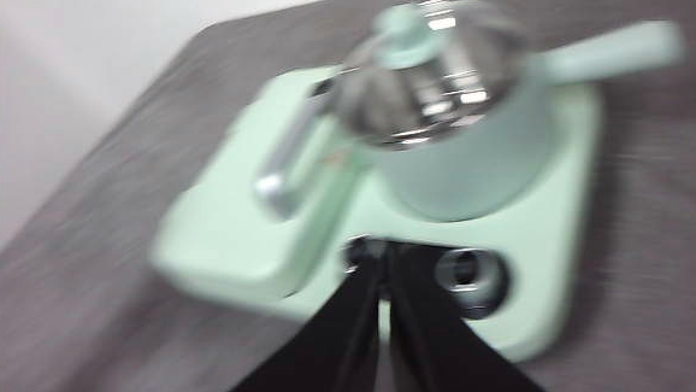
Input: How distant is the lid at pixel [440, 59] from the gripper fingertips in cm? Just the number.
Output: 27.3
Input: For the chrome handle at pixel [271, 191], what's the left/right correction for the gripper in cm? Just the number. Count right as positive.
Output: -8.5
Input: From the fingertips, how far forward (along the gripper axis) is the chrome handle at pixel [271, 191] in cm? Just the number.
Output: 26.8
